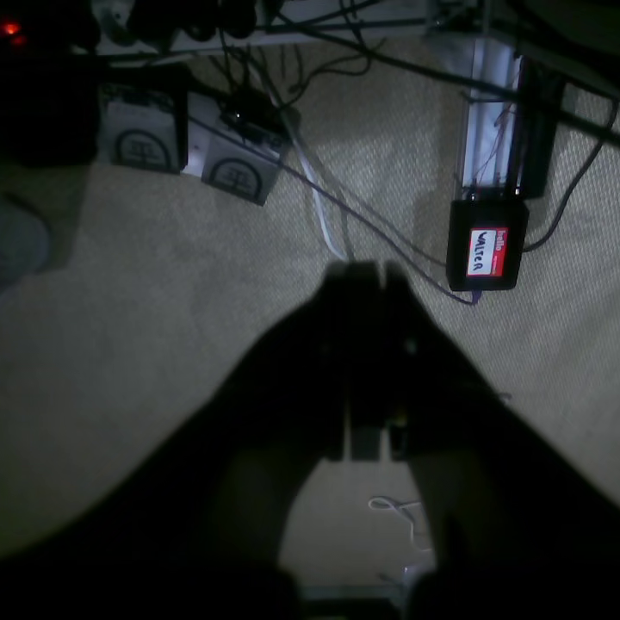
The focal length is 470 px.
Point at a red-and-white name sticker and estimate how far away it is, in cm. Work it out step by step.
Pixel: (487, 251)
Edges: (484, 277), (490, 228)
Span in the image = sqrt((490 - 484)^2 + (277 - 228)^2) = 49 px
Real span ≈ 5.8 cm
Distance = focal length * real span / span in the image = 470 * 5.8 / 49 = 55.6 cm
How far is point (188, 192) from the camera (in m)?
0.599
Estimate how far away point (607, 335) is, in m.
0.734
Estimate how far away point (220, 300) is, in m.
0.687
